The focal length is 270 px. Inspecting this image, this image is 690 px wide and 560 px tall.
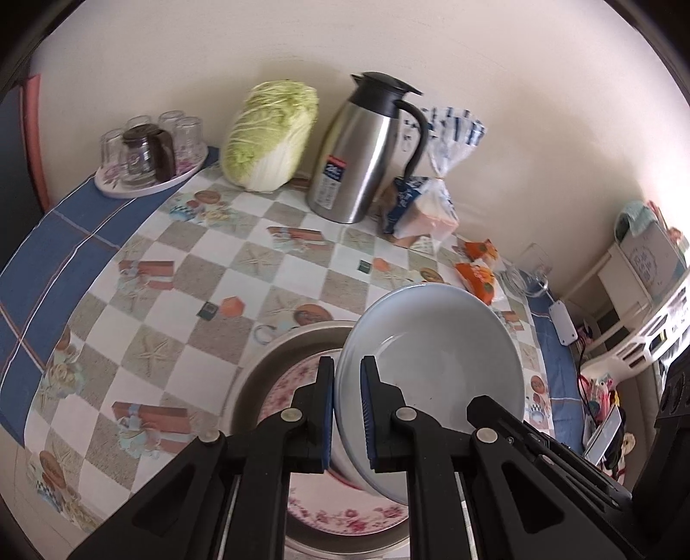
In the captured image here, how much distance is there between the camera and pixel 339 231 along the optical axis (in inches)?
18.09

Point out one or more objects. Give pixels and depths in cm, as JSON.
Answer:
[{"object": "steel jug", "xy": [367, 151], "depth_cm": 37.9}, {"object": "round metal basin", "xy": [276, 349], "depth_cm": 23.0}, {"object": "floral plate", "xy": [345, 513], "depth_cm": 17.6}, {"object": "checkered cloth", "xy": [181, 302], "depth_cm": 28.6}, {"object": "cabbage", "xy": [268, 134], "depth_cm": 34.0}, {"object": "pale blue-white bowl", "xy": [436, 366], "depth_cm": 15.1}]

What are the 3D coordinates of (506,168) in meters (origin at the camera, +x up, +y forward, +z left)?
(0.284, 0.457, -0.361)

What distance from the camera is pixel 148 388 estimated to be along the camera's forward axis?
8.39 inches

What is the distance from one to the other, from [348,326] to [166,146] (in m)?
0.436

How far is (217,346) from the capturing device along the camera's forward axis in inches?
10.75

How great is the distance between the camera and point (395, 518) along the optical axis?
171 millimetres

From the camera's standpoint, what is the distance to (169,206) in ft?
1.197

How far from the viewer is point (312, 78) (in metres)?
0.390

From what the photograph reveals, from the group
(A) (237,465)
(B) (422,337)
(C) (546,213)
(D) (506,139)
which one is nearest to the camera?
(A) (237,465)

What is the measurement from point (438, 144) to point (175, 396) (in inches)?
19.78

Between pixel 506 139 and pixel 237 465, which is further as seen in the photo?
pixel 506 139

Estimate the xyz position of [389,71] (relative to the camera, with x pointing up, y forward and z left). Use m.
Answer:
(0.425, 0.361, -0.086)

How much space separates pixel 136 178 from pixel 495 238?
2.720ft

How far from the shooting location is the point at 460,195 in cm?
53.6

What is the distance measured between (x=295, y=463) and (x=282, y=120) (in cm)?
41.6

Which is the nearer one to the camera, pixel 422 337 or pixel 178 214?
pixel 422 337

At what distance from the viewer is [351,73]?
375 mm
